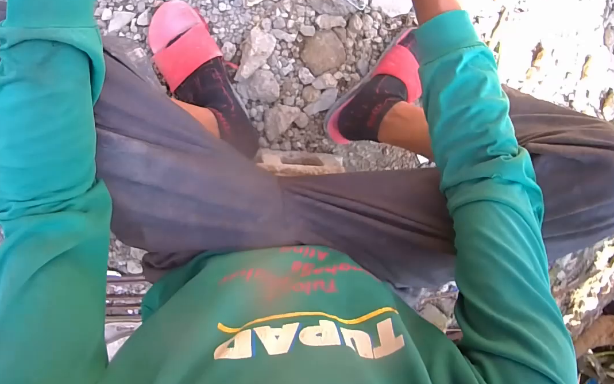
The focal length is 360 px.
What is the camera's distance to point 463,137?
0.322 meters

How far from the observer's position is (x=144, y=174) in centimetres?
30.6

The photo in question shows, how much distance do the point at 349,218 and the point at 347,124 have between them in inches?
11.61

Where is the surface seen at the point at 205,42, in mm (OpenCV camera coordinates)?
(-166, -250, 539)

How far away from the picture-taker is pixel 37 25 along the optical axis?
15.7 centimetres

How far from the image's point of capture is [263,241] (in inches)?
14.58

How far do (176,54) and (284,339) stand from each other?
504 mm

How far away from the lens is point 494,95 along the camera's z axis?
30.6cm

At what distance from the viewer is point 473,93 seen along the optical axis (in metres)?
0.304

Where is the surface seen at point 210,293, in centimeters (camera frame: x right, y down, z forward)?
(-8.2, 9.1, 29.6)

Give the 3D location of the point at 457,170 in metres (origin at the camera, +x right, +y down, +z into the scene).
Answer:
(0.155, -0.017, 0.341)

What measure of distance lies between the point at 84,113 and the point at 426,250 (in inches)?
14.40

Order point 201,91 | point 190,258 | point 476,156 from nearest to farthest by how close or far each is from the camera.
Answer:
point 476,156 < point 190,258 < point 201,91

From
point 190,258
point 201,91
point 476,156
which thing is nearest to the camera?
point 476,156

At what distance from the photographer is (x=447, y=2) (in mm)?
301

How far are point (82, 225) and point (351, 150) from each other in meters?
0.575

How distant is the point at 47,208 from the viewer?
0.714ft

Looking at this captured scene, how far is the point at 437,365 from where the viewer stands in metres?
0.230

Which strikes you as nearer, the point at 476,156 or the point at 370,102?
the point at 476,156

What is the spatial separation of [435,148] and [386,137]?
21.8 cm

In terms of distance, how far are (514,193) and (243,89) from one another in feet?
1.628
